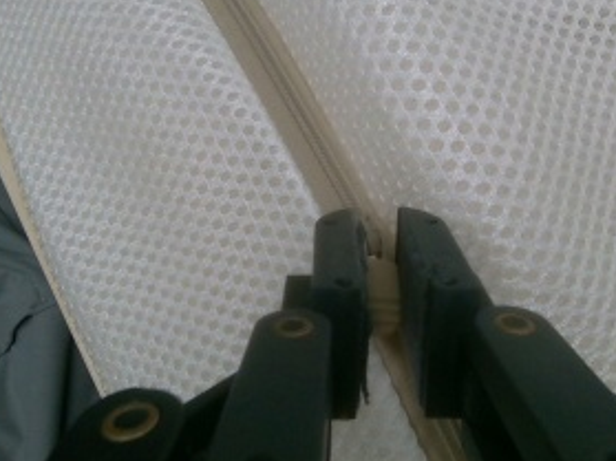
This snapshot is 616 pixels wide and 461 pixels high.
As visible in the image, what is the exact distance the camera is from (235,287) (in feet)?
0.336

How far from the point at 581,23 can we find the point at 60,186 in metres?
0.150

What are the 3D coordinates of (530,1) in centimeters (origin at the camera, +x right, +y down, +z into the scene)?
(6.3, -6.5, 13.0)

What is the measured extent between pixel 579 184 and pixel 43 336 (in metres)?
0.224

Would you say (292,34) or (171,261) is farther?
(292,34)

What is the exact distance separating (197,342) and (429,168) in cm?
6.2

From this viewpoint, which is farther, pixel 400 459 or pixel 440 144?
pixel 440 144

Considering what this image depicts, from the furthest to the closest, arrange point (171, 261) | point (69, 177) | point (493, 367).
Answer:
point (69, 177) > point (171, 261) > point (493, 367)

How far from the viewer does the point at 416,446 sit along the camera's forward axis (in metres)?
0.090

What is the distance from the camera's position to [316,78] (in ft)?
0.422

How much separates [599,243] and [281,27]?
0.340 feet

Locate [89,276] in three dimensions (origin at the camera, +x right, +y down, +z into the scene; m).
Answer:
(-0.055, 0.012, 0.125)

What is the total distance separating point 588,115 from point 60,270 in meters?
0.146

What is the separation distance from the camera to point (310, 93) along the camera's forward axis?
0.127m

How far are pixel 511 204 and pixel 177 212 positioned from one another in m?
0.075

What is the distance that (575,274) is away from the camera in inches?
4.11

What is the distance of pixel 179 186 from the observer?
0.112 metres

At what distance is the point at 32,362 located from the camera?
223 millimetres

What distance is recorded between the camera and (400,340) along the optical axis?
9.2cm

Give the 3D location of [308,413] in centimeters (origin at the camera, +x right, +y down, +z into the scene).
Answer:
(0.0, 2.1, 5.5)

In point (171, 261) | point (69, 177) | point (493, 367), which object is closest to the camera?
point (493, 367)

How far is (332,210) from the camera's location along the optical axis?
10.4 cm
